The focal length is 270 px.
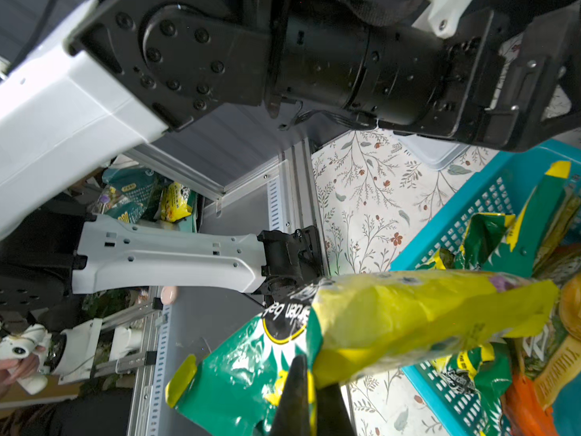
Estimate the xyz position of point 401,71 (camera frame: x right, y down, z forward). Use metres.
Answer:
(0.064, -0.078, 0.147)

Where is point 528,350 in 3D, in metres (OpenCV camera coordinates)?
(0.185, 0.096, 0.188)

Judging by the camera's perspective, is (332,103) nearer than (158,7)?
No

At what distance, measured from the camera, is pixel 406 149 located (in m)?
0.438

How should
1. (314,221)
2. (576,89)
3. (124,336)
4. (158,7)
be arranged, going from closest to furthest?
(158,7), (576,89), (314,221), (124,336)

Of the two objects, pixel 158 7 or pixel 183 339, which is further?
pixel 183 339

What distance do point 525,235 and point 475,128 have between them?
0.104 m

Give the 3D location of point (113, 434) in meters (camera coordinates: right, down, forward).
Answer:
(-0.430, 0.497, 0.699)

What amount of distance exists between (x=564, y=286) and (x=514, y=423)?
11.8cm

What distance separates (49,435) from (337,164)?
986 millimetres

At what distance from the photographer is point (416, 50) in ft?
0.473

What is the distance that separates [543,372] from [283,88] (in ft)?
0.847

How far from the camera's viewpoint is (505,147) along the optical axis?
0.135 metres

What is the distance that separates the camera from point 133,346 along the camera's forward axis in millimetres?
769

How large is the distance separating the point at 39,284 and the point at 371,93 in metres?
0.302

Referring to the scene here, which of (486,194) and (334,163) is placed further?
(334,163)

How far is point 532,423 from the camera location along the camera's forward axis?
0.613ft

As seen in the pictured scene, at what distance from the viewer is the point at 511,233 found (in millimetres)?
198

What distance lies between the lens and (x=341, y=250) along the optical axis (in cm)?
46.3

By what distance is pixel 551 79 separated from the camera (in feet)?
0.395

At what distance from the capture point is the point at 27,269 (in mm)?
242

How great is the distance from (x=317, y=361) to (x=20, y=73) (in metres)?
0.191

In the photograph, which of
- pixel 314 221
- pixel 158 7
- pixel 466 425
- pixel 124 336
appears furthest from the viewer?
pixel 124 336
